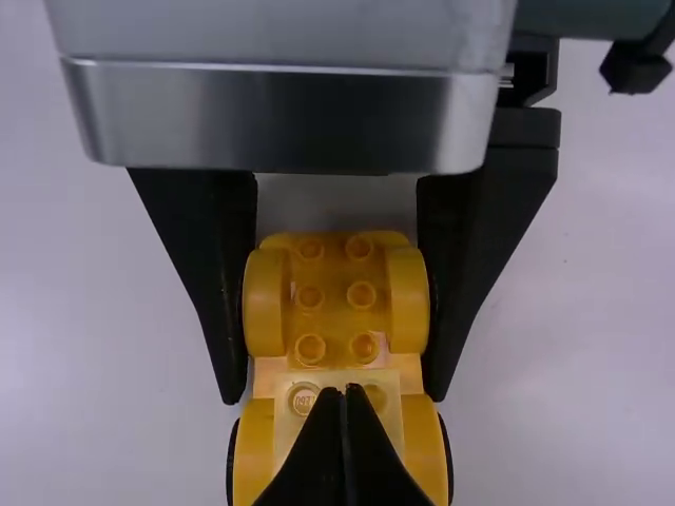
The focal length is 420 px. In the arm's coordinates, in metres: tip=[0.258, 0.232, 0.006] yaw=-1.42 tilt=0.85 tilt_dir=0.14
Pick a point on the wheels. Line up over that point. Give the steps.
Wheels: at (448, 464)
Where the gripper would land: (340, 416)
Error right in the image ≈ 0.029 m
Error up in the image ≈ -0.013 m
Image right, in the arm's axes = (cos(yaw), sin(yaw)) = (cos(-1.42), sin(-1.42)) = (0.150, -0.989)
Image up, in the arm's axes = (-sin(yaw), cos(yaw)) = (0.989, 0.150)
Move = error right × image right + error up × image up = 0.029 × (0.150, -0.989) + (-0.013) × (0.989, 0.150) = (-0.009, -0.031) m
New position = tip + move = (0.258, 0.232) + (-0.009, -0.031) = (0.249, 0.201) m
Distance to move = √((-0.009)² + (-0.031)²) = 0.032 m
Lined up to begin with (within 0.02 m)? 0.032 ≥ 0.02, so no
